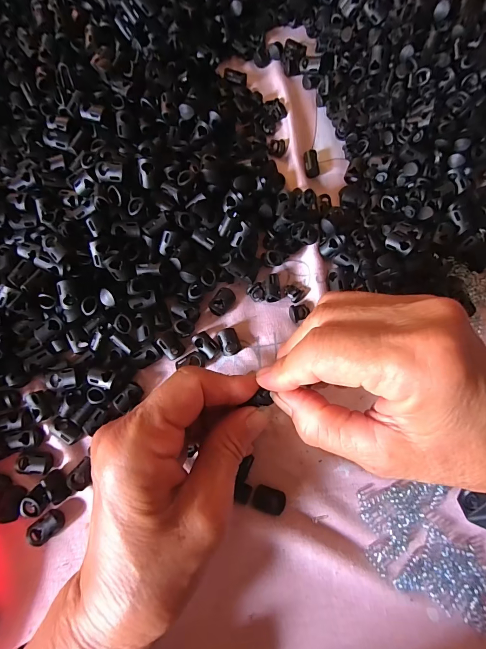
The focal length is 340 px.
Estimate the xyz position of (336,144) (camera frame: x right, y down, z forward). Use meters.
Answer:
(0.080, -0.153, 0.289)

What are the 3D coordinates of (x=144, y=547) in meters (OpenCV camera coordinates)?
(-0.040, 0.091, 0.137)

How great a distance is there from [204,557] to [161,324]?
144 mm

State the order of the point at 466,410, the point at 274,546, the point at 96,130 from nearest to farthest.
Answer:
1. the point at 466,410
2. the point at 274,546
3. the point at 96,130

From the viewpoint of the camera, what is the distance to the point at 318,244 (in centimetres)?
26.1

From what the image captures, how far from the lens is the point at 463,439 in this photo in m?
0.132

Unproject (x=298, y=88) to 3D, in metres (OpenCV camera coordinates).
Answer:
(0.049, -0.209, 0.300)

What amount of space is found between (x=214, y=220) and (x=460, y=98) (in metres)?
0.215

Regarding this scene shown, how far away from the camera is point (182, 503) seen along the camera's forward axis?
0.149m

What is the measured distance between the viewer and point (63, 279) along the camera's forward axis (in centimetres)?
23.2

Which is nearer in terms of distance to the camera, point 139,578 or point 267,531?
point 139,578

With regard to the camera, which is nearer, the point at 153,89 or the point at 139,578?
the point at 139,578

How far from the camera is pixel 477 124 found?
0.893ft

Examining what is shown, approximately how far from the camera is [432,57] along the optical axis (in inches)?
10.27

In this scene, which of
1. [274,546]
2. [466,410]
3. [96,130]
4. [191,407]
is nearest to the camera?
[466,410]

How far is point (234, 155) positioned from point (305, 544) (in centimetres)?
28.4

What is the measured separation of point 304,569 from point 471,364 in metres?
0.173

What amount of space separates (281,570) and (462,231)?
270 millimetres

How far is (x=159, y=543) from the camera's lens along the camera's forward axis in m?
0.140

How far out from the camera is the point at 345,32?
29.0 cm

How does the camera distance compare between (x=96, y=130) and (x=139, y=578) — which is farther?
(x=96, y=130)

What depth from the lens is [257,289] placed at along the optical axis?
254 millimetres

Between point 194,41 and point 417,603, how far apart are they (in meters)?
0.444
